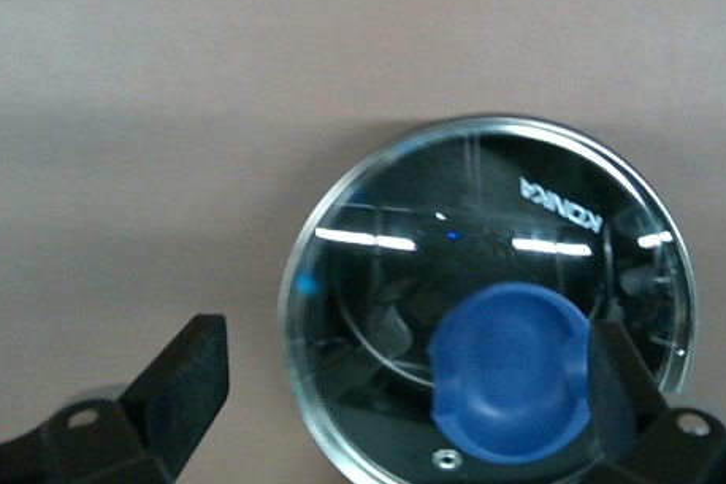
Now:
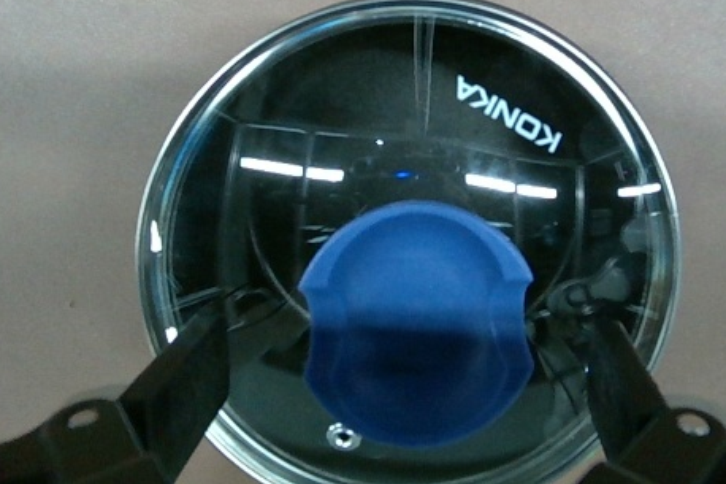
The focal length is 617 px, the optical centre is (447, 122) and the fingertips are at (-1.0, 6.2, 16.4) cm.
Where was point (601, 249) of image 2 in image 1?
[628, 291]
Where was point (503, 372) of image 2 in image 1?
[575, 401]
